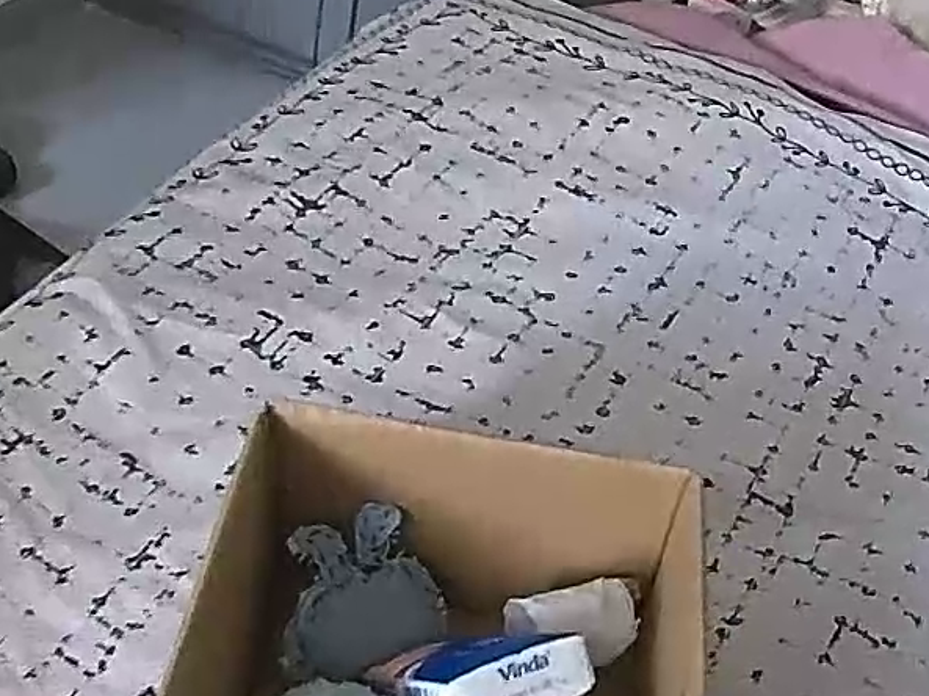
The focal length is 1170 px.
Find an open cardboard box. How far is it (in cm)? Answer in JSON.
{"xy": [683, 599], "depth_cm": 37.9}
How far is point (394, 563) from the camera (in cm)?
41.7
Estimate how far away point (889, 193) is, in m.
0.729
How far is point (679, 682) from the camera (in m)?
0.358
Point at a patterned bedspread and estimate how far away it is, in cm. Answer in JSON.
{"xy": [903, 317], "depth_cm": 64.5}
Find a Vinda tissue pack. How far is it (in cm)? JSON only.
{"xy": [503, 677], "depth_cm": 35.6}
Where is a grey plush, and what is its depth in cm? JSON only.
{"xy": [362, 599], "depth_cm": 40.4}
